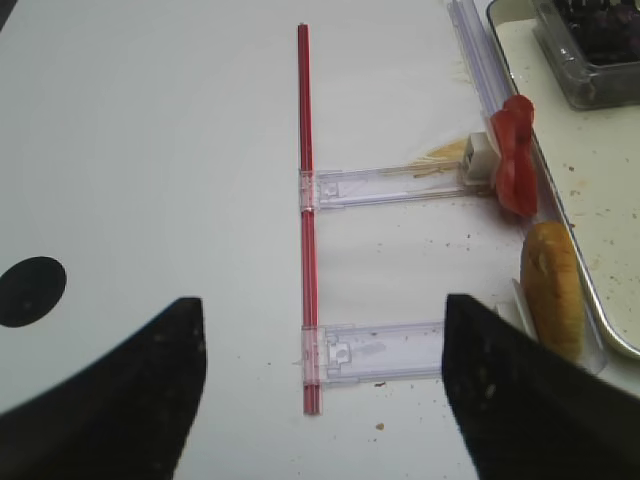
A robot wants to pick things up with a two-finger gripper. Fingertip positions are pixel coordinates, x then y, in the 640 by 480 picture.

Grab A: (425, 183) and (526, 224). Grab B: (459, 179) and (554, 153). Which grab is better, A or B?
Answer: B

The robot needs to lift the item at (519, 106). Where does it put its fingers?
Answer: [[455, 162], [542, 156]]

